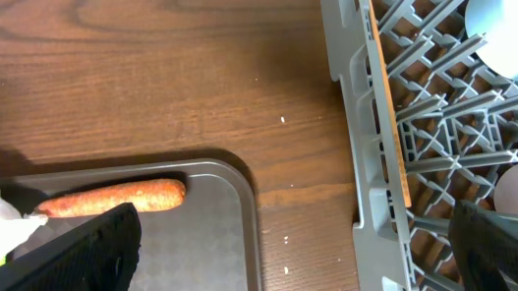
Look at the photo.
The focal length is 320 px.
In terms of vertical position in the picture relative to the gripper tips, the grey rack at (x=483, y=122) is further up.
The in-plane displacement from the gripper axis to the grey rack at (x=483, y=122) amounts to 8 inches right and 3 inches down.
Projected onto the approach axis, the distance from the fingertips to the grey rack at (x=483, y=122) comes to 9 inches.
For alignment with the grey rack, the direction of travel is right.
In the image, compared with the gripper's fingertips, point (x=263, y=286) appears lower.
